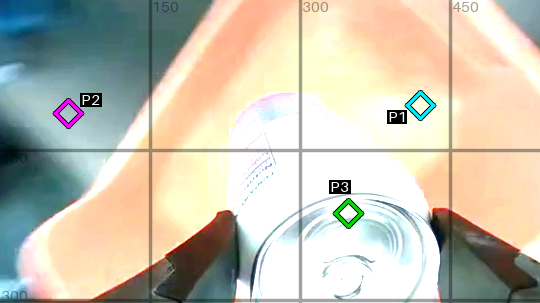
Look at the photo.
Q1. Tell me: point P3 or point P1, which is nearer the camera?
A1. point P3

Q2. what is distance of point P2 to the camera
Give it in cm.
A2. approximately 33.2 cm

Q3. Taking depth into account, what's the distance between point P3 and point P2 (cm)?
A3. approximately 32.0 cm

